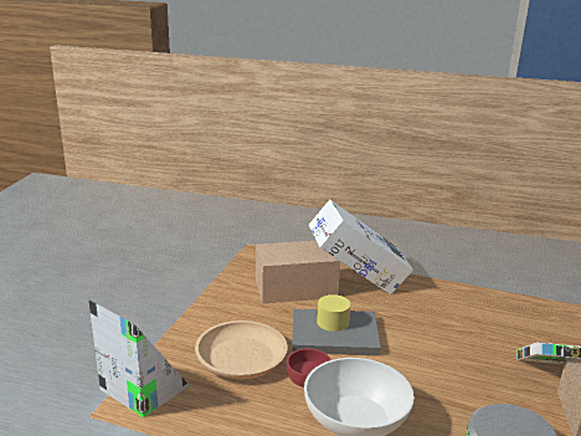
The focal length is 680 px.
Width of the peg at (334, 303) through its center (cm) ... 4.0
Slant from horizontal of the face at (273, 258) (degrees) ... 1
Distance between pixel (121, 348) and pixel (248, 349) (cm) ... 18.1
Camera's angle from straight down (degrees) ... 65
